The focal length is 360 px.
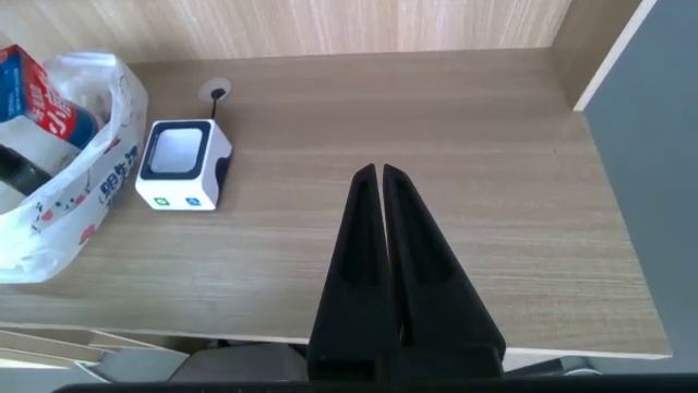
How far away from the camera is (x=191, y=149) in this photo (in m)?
0.48

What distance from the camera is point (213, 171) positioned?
0.49m

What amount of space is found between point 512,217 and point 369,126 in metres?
0.24

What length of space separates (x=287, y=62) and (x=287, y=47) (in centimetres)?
2.6

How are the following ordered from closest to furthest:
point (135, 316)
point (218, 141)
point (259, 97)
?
point (135, 316) < point (218, 141) < point (259, 97)

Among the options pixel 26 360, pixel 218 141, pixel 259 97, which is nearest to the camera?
pixel 218 141

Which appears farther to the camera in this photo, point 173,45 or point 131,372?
point 131,372

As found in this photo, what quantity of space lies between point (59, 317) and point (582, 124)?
2.439 feet

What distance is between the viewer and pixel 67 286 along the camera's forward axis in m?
0.45

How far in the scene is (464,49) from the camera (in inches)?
24.44

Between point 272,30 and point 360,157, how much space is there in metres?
0.28

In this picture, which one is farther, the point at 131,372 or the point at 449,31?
the point at 131,372

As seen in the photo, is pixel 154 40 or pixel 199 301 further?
pixel 154 40

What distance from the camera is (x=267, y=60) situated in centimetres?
64.4

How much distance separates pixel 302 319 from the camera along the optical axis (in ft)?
1.34

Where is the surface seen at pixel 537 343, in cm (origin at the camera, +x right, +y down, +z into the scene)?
(20.0, 15.7, 37.6)

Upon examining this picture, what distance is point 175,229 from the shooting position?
1.571ft

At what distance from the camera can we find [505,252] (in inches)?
17.01

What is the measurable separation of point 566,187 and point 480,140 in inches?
5.07

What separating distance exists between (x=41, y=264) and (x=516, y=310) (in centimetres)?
55.6

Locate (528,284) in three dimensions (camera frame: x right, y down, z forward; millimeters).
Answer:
(207, 103, 410)

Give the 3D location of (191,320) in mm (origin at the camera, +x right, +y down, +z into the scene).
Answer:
(-183, 147, 415)

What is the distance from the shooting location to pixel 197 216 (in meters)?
0.49
